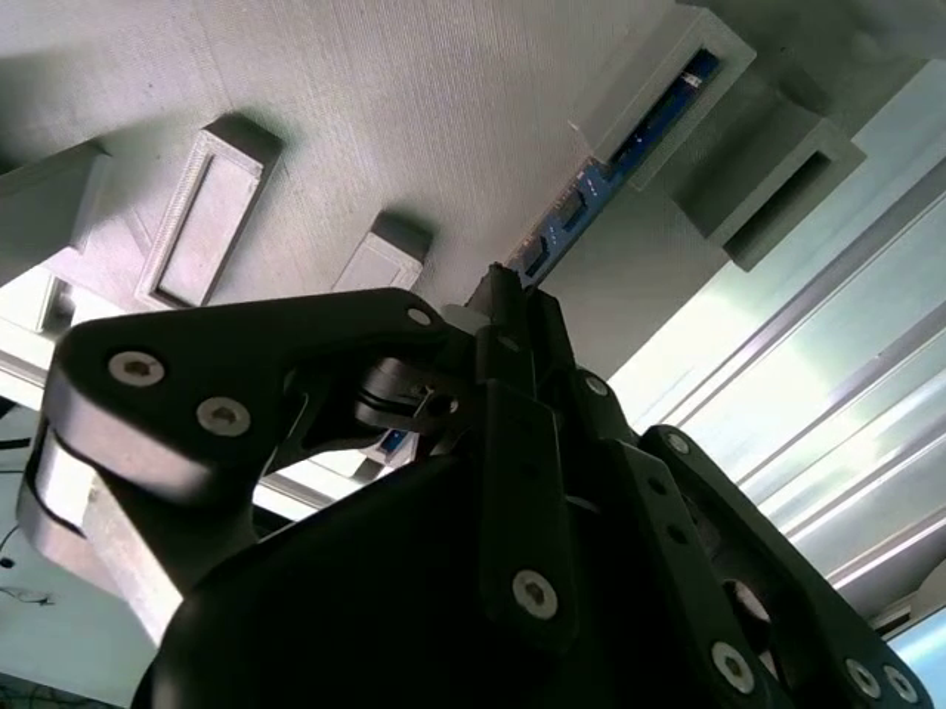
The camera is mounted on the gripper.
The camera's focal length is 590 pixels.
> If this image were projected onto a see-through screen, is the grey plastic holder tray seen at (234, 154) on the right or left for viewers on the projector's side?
Left
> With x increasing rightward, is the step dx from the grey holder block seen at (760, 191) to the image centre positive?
No
